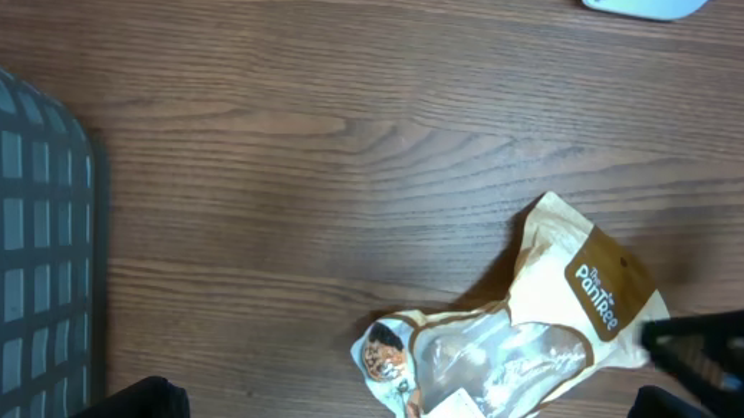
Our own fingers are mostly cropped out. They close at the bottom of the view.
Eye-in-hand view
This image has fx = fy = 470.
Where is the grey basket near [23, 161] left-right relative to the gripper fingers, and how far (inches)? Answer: Left 7.7 inches
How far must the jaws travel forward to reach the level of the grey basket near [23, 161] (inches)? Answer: 6.3 inches
